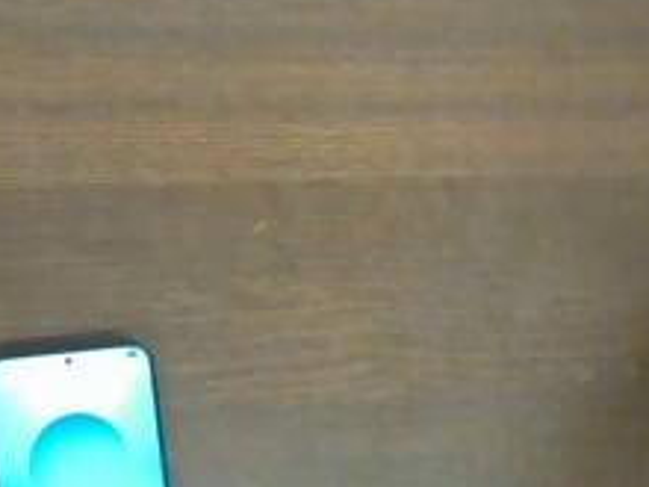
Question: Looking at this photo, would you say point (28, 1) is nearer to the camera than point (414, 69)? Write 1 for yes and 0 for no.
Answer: 1

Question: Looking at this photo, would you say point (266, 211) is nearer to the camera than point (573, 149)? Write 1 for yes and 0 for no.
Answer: 1

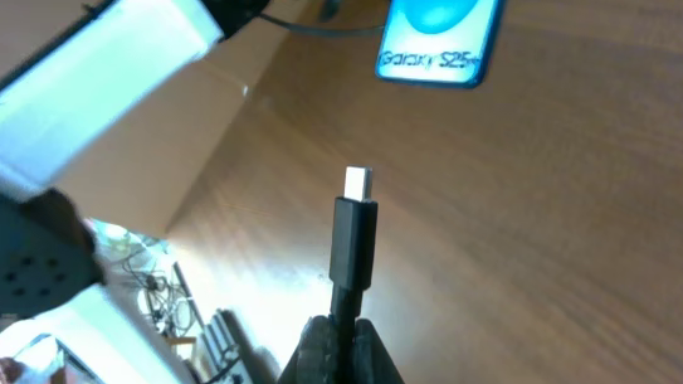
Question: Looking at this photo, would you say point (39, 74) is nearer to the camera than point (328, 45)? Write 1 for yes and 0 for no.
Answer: 1

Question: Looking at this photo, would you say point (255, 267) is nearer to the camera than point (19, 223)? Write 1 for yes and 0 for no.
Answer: 0

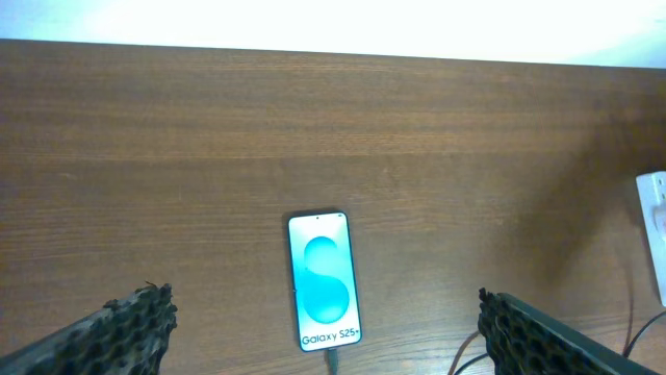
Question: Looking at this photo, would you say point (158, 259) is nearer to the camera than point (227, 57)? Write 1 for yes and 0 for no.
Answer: 1

